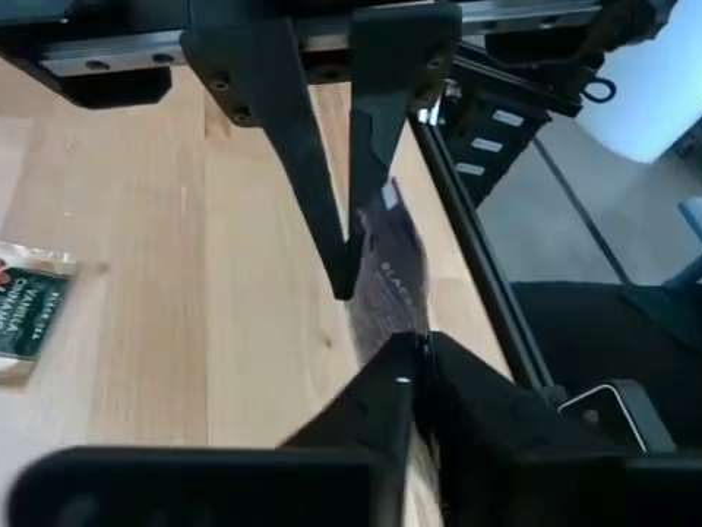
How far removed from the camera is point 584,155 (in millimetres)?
2369

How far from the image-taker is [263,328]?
0.256 m

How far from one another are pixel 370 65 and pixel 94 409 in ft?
0.581

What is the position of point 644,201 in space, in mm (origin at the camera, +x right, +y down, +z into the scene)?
(1470, -312, 2294)

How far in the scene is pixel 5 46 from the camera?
12.9 cm

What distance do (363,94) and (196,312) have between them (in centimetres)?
16.0

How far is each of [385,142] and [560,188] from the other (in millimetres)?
2134

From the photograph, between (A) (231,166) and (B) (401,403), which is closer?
(B) (401,403)

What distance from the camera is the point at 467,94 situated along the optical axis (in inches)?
22.83

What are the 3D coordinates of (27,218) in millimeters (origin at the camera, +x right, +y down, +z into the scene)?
(-163, -22, 245)

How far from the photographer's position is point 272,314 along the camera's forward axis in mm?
265

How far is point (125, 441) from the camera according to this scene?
199 mm

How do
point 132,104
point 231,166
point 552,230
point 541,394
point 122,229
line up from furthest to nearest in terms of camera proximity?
point 552,230 → point 231,166 → point 541,394 → point 122,229 → point 132,104

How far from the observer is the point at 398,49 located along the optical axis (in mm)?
126

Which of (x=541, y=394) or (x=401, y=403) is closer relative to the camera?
(x=401, y=403)

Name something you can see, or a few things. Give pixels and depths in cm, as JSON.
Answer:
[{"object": "held sachet", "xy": [389, 278], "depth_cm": 11.4}]

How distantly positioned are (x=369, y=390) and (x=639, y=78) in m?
3.018

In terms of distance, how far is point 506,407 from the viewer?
0.216 ft
